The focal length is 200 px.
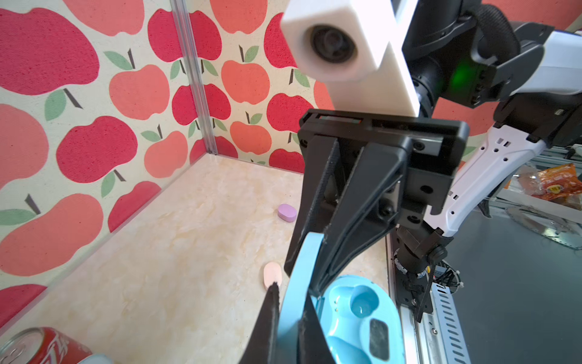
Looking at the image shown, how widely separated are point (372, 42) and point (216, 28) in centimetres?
74.3

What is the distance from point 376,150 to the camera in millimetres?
111

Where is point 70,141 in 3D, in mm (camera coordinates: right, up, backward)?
(-499, 79, -468)

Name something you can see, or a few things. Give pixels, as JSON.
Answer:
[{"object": "case", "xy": [355, 315]}]

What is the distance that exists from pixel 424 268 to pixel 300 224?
0.475 meters

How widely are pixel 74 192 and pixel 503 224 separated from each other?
1.165 metres

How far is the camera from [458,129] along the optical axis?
0.363 ft

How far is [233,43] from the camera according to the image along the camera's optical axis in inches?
25.79

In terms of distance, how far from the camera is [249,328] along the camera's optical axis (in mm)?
396

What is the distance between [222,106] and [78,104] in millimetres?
415

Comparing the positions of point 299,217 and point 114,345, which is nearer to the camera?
point 299,217

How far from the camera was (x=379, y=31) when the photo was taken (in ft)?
0.253

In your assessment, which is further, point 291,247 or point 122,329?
point 122,329

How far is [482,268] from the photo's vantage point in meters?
0.496

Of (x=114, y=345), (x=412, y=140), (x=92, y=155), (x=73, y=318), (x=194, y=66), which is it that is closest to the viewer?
(x=412, y=140)

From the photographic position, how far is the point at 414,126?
117mm

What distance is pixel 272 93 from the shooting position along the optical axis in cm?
70.2

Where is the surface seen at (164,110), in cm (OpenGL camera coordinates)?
(-41.2, 21.2, -68.4)
